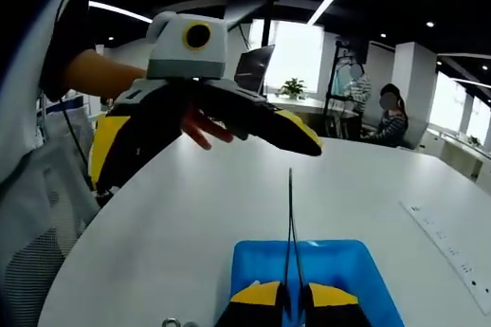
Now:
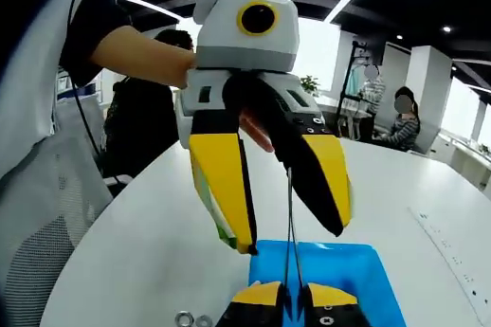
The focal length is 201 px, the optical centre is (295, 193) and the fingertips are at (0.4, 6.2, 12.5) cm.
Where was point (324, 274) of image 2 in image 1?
[315, 272]
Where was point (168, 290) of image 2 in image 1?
[155, 297]
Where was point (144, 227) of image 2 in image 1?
[132, 233]
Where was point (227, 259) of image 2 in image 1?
[216, 261]
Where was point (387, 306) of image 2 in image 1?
[381, 302]
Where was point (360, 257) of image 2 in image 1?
[349, 253]
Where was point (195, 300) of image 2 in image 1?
[182, 307]
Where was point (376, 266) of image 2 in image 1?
[367, 262]
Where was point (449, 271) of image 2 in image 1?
[446, 262]
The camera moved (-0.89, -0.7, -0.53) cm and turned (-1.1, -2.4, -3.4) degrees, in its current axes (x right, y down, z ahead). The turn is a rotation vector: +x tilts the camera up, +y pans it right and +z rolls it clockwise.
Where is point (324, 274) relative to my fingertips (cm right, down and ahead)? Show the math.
Match in image 1: (315, 272)
Lens distortion: small
Corrected for the turn = (315, 272) rotated by (1.1, 2.4, 3.4) degrees = (319, 269)
Disparity in x = 319 - 324 = -5 px, too small to triangulate
Depth by eye ~ 20.2 cm
Right of the camera ~ 3.1 cm
Down from the camera ~ 8.7 cm
From the fingertips = (right, down, depth) - fingertips = (3.1, 8.7, 20.2) - (0.4, 6.2, 12.5) = (2.7, 2.5, 7.7) cm
Would closing now pinch that exact spot? no
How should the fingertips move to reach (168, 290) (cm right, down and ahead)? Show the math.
Match in image 1: (155, 297)
Lens distortion: too large to triangulate
Depth by eye ~ 15.7 cm
Right of the camera ~ -13.0 cm
Down from the camera ~ 9.9 cm
From the fingertips = (right, down, depth) - fingertips = (-13.0, 9.9, 15.7) - (0.4, 6.2, 12.5) = (-13.4, 3.7, 3.2) cm
Would closing now pinch that exact spot? no
